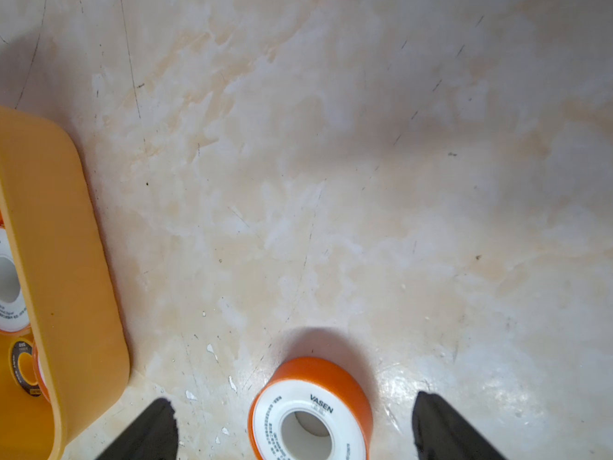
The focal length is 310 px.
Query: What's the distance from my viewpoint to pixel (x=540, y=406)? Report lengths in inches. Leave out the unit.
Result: 6.2
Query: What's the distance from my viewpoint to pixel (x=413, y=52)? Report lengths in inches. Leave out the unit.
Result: 6.4
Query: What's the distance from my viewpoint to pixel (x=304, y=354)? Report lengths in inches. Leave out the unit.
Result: 7.8
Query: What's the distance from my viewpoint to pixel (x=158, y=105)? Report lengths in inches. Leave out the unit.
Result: 8.5
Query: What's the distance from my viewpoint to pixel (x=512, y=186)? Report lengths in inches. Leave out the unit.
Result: 6.0
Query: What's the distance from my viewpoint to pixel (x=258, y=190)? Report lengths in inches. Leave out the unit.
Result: 7.8
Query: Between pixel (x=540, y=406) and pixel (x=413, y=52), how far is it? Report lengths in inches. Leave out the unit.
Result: 7.0
